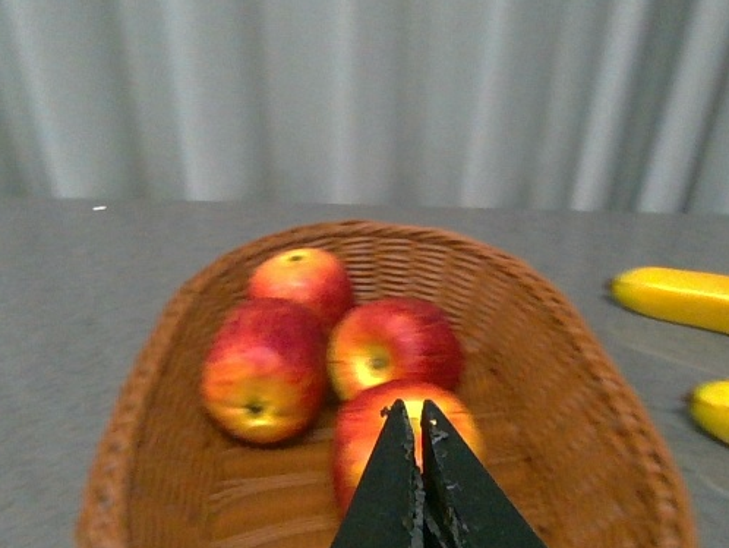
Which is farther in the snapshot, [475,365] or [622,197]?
[622,197]

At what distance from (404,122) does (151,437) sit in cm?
45.3

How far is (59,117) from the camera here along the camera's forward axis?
59.2 cm

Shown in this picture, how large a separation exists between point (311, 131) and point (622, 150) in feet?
1.09

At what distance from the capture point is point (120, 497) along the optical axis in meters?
0.22

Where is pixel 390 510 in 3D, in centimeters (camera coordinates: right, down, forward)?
(0.3, 2.9, 7.1)

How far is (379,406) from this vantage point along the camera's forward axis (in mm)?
249

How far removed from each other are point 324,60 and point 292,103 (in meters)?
0.07

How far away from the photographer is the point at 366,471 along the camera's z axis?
0.259 ft

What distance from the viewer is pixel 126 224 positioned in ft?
1.91

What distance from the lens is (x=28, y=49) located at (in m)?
0.55

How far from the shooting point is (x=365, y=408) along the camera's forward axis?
250 millimetres

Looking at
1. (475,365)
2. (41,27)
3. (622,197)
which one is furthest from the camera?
(622,197)

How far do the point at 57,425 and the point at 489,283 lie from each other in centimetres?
28.3

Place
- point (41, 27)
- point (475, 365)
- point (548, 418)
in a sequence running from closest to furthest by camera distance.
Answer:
1. point (548, 418)
2. point (475, 365)
3. point (41, 27)

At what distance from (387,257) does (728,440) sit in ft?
0.78

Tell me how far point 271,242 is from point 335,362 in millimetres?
123

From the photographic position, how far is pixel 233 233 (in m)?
0.57

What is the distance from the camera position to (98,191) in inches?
25.37

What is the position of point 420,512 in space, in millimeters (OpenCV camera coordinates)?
(7, 32, 77)

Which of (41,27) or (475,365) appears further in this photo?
(41,27)

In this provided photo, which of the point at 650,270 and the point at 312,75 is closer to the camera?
the point at 650,270

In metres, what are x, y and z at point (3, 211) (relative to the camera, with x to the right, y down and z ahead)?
(-0.379, -0.066, 0.602)
